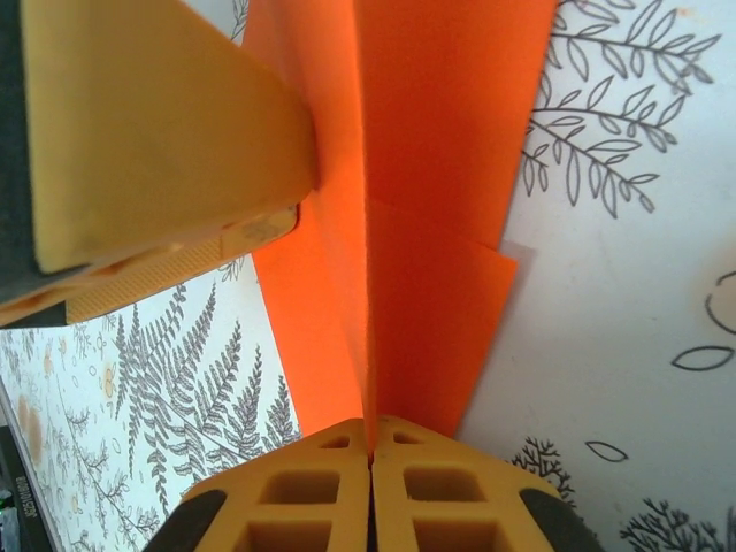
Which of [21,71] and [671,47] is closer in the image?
[21,71]

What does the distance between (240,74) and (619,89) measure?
0.181ft

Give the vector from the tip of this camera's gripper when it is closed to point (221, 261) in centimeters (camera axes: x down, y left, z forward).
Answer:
(-3.8, 3.8, 2.1)

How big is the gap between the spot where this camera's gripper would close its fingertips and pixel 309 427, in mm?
26

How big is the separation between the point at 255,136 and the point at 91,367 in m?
0.223

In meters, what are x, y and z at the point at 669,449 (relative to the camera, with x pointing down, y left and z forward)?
(0.024, -0.042, 0.063)

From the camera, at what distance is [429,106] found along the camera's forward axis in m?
0.083

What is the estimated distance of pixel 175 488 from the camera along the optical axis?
168mm

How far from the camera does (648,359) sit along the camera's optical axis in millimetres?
65

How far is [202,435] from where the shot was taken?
0.504 feet

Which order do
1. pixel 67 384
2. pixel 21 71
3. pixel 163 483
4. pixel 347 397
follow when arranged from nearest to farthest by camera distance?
pixel 21 71, pixel 347 397, pixel 163 483, pixel 67 384

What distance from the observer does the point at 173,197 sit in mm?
51

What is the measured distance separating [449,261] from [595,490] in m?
0.044

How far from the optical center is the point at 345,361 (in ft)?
0.343

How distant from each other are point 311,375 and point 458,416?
4.2 cm

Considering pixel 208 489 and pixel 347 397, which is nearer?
pixel 208 489

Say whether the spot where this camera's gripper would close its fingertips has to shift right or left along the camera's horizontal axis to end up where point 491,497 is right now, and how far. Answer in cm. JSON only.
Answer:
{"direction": "right", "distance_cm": 1.6}

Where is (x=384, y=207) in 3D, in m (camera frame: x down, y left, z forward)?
(-0.013, -0.003, 0.089)

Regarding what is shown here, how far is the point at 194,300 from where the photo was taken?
0.157 meters

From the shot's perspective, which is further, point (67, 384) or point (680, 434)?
point (67, 384)

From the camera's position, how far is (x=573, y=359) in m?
0.072

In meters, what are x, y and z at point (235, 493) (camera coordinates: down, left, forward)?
(0.031, 0.019, 0.064)

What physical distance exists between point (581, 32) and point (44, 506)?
396mm

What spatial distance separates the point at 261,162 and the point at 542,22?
0.051 m

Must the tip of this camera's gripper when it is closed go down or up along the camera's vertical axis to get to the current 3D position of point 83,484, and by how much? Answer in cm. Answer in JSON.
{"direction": "down", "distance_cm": 8.0}

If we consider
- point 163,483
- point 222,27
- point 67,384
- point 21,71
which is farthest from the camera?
point 67,384

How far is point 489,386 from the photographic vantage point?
82mm
